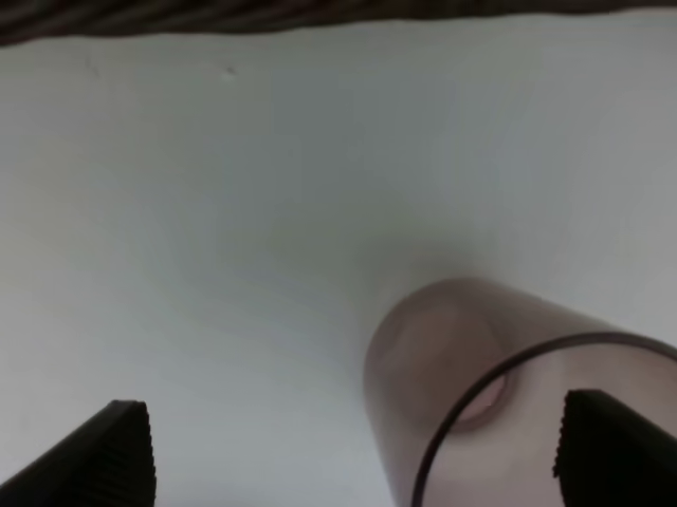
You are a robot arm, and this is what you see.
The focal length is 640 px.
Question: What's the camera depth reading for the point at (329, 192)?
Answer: 198 millimetres

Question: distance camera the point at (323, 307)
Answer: 201 millimetres

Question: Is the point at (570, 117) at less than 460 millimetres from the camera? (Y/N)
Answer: Y

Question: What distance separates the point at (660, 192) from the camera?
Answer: 209 millimetres

